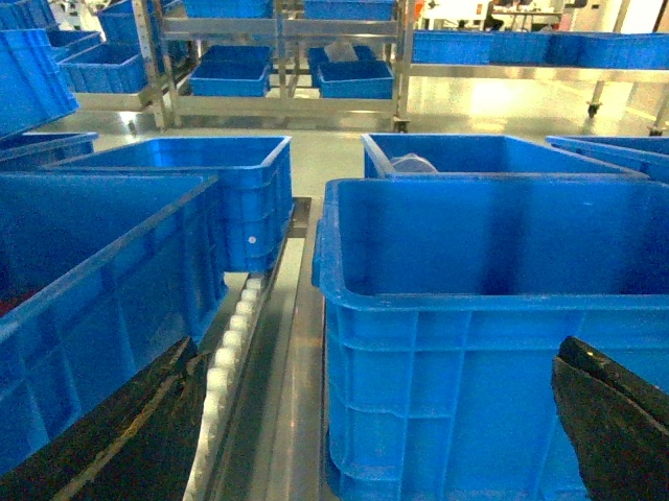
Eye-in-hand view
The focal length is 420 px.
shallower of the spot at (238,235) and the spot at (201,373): spot at (201,373)
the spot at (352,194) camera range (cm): 52.7
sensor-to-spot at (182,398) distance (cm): 8.4
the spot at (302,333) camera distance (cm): 44.1
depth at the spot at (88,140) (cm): 92.5
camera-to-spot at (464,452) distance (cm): 27.3
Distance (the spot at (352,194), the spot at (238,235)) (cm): 19.5
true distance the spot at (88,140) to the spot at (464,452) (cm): 99.3
